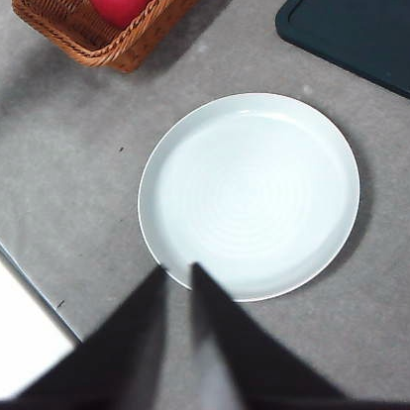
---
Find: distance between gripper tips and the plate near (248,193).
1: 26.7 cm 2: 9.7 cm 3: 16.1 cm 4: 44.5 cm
1
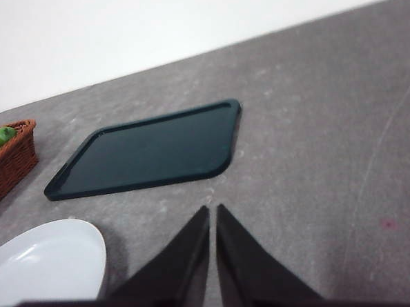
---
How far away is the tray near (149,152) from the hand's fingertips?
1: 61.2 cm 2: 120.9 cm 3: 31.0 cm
3
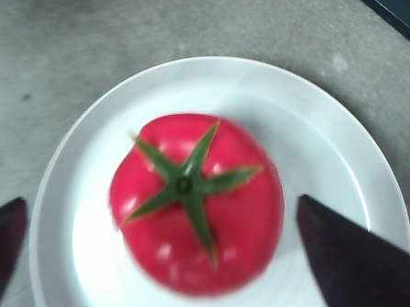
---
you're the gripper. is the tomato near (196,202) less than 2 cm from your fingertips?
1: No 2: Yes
1
